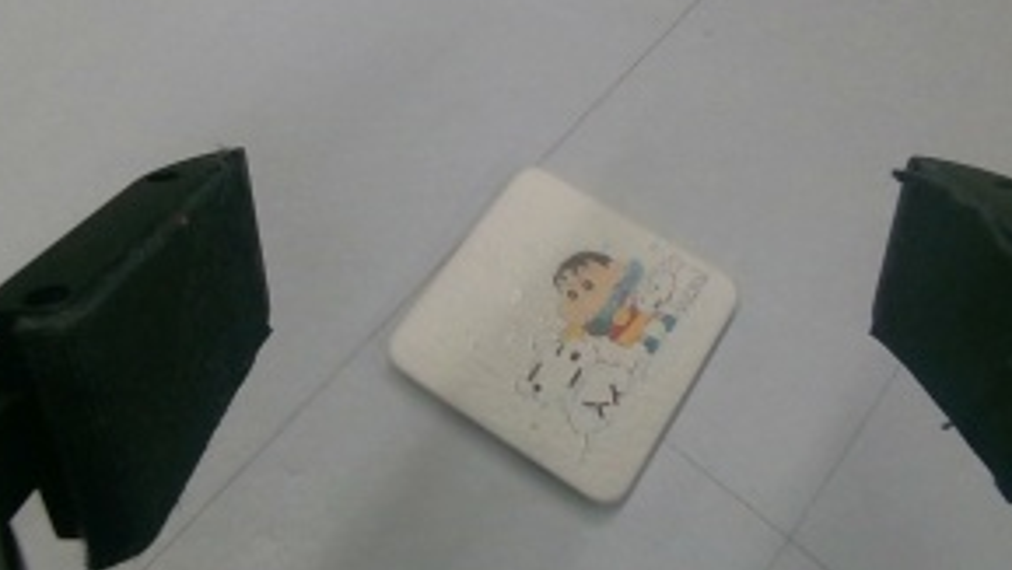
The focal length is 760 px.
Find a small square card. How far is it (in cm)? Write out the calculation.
Pixel: (565, 323)
Edges: (456, 254), (678, 401)
Apparent size = sqrt((678 - 456)**2 + (401 - 254)**2) = 266 px
Actual size ~ 5.7 cm
Distance from the camera = focal length * actual size / apparent size = 760 * 5.7 / 266 = 16.3 cm
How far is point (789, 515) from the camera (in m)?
0.152
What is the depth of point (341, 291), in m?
0.171
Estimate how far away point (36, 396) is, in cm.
6.6
